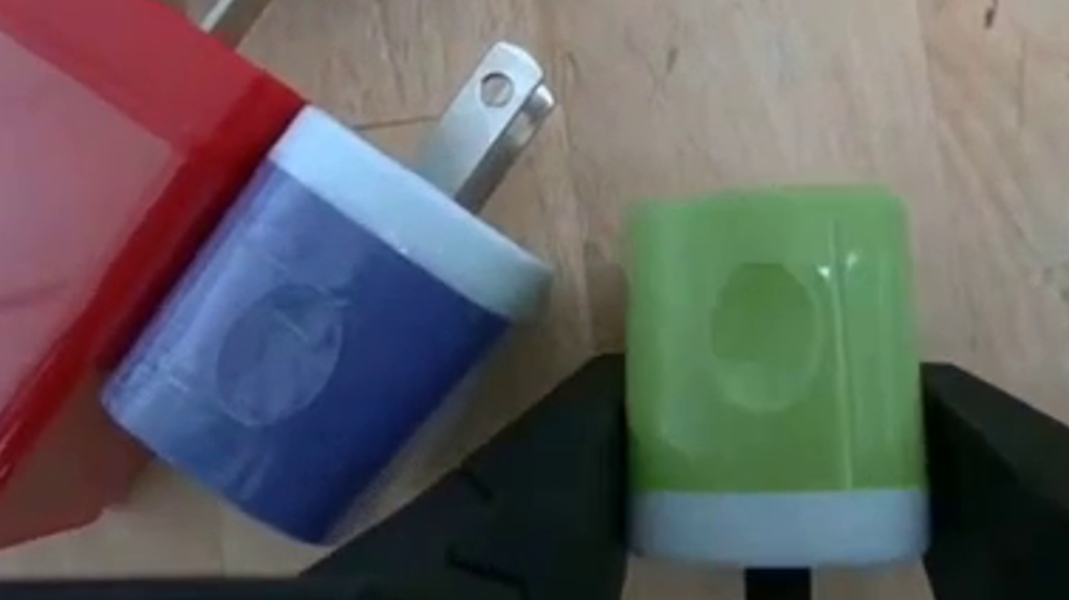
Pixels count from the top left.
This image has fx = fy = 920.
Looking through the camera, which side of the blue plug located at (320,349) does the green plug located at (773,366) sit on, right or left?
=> Right
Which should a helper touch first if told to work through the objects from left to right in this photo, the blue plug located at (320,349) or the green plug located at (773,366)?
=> The blue plug
